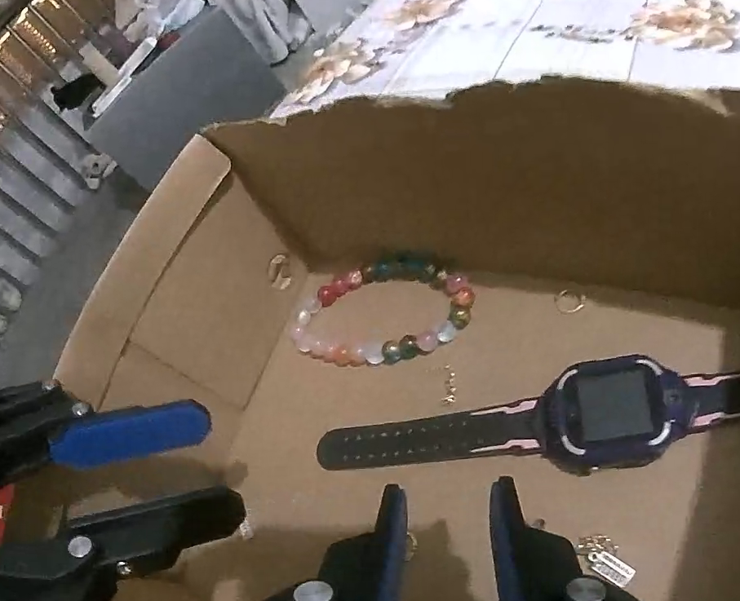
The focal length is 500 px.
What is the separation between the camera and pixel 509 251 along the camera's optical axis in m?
0.215

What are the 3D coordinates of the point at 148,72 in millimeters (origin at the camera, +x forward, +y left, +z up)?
(1267, 663, 682)

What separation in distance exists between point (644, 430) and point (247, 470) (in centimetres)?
19.5

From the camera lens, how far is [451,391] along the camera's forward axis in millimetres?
217

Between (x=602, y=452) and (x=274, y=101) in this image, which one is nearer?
(x=602, y=452)

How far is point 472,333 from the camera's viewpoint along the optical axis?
8.99 inches

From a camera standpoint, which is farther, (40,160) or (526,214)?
(40,160)

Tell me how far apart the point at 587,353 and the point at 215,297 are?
0.181 meters

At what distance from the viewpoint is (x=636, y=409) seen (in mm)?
161

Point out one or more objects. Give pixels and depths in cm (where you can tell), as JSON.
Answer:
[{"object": "tagged chain", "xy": [604, 559]}, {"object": "coloured bead bracelet", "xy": [381, 315]}, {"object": "dark smartwatch", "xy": [613, 413], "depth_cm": 16.5}]

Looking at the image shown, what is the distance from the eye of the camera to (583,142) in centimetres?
14.5

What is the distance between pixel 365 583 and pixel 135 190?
2048 millimetres

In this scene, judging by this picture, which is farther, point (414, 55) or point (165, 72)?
point (165, 72)

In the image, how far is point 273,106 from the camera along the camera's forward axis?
1.594 m

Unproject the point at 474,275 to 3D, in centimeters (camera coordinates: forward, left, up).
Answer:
(24.1, -5.0, 1.3)

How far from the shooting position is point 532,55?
0.340 metres

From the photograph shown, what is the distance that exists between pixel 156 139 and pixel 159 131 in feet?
0.079

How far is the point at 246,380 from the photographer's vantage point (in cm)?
27.3
